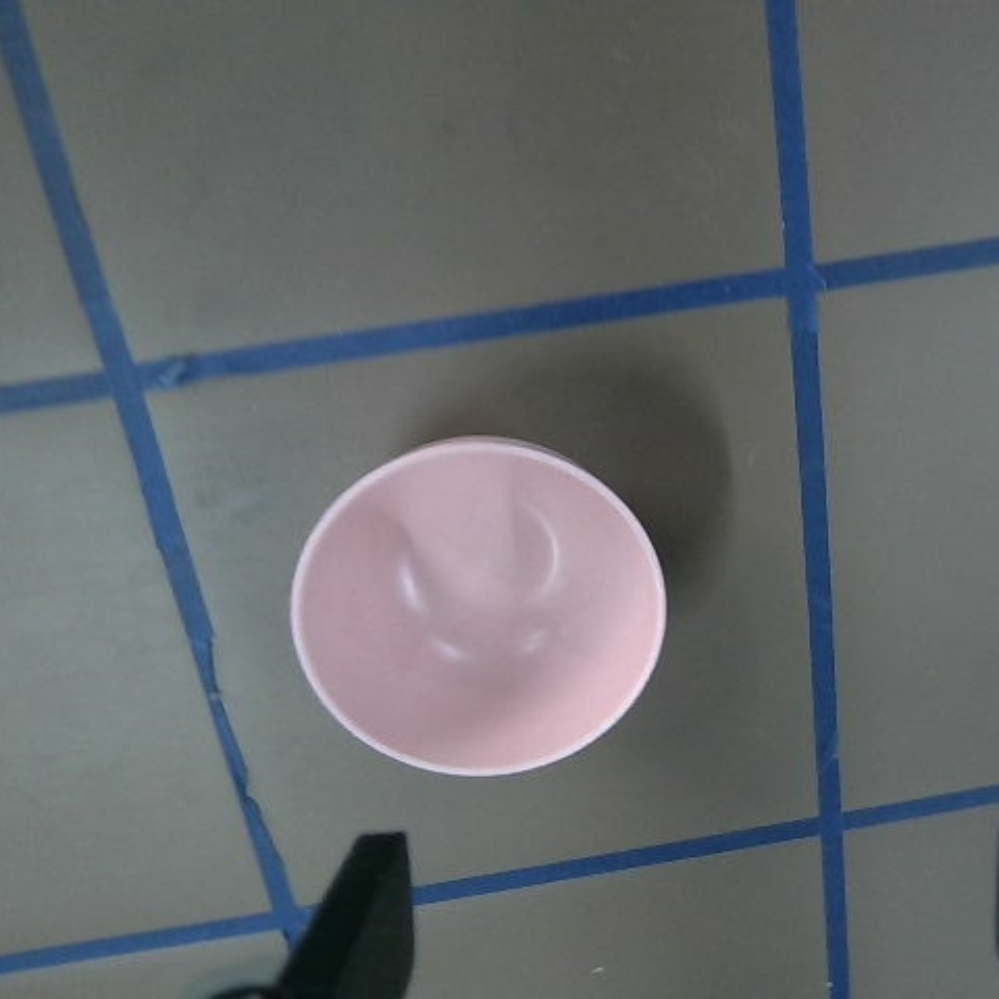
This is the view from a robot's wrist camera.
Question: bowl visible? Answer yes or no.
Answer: Yes.

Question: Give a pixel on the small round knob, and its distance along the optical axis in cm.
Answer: Not in the image.

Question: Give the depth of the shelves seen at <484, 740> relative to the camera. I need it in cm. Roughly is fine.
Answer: No shelves in this image.

